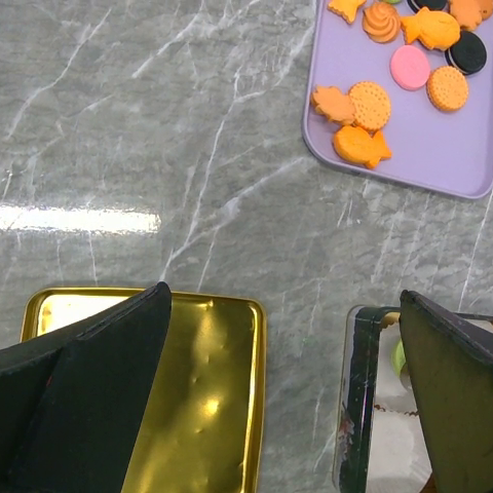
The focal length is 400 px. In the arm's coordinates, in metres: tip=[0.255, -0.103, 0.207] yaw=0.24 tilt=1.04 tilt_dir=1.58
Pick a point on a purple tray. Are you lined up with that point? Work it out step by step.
Purple tray: at (443, 153)
Where the gripper would land if it went straight down: (209, 295)
Error right in the picture ~ 0.235 m
Error up in the picture ~ 0.150 m
Picture right, in the arm's axes = (cos(yaw), sin(yaw)) = (cos(0.24), sin(0.24)) = (0.971, 0.238)
Picture up, in the arm's axes = (-sin(yaw), cos(yaw)) = (-0.238, 0.971)
Move = error right * picture right + error up * picture up = 0.235 * (0.971, 0.238) + 0.150 * (-0.238, 0.971) = (0.192, 0.202) m
New position = tip + move = (0.255, -0.103) + (0.192, 0.202) = (0.447, 0.099) m
Distance to move = sqrt(0.192**2 + 0.202**2) = 0.279 m
Lined up (within 0.02 m)? 0.279 >= 0.02, so no
